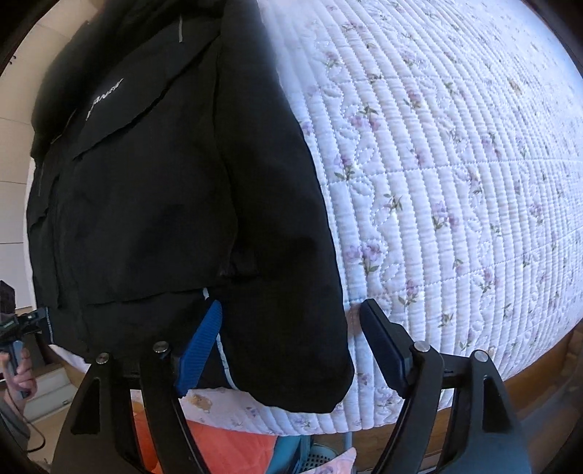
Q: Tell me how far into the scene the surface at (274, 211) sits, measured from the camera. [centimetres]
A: About 10.8 cm.
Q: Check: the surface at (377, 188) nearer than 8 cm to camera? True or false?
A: False.
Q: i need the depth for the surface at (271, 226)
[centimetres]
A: About 11.0 cm.
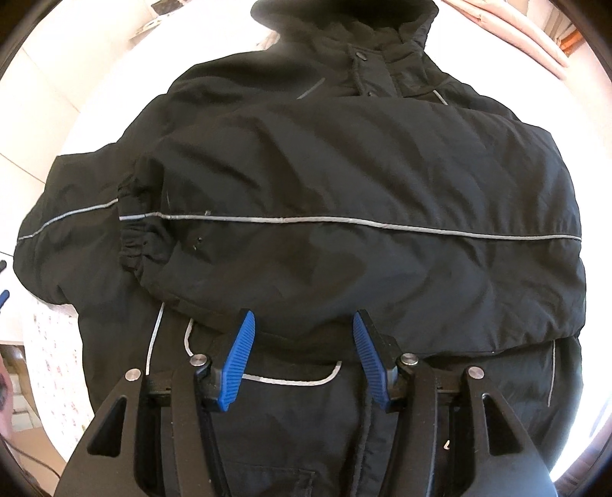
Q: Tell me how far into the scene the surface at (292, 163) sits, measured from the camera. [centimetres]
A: About 14.8 cm.
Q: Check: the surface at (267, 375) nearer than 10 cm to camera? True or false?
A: False.
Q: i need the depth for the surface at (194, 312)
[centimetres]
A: About 14.3 cm.
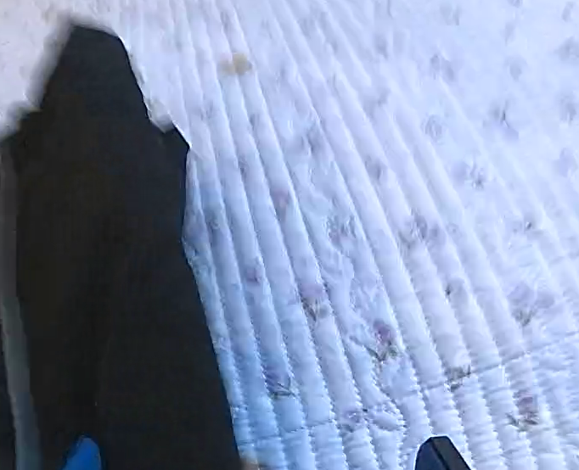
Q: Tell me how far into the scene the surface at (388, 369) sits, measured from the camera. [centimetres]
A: About 21.0 cm.
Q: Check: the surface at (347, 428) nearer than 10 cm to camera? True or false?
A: False.
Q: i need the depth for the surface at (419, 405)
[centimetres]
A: About 19.8 cm.
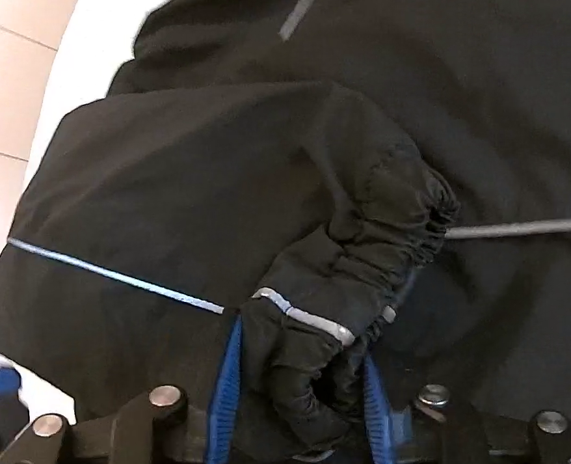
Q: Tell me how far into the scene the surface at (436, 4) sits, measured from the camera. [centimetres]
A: About 13.0 cm.
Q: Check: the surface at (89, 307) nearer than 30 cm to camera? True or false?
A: True.
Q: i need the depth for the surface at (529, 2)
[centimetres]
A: About 11.1 cm.
